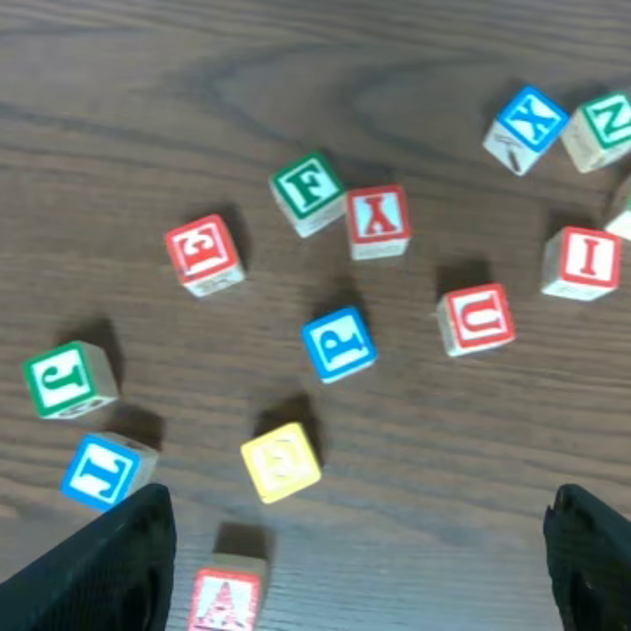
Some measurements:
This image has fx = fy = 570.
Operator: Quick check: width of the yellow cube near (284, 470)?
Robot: 3.2 cm
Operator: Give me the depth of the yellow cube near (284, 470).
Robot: 27.4 cm
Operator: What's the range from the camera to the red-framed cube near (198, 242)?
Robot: 29.2 cm
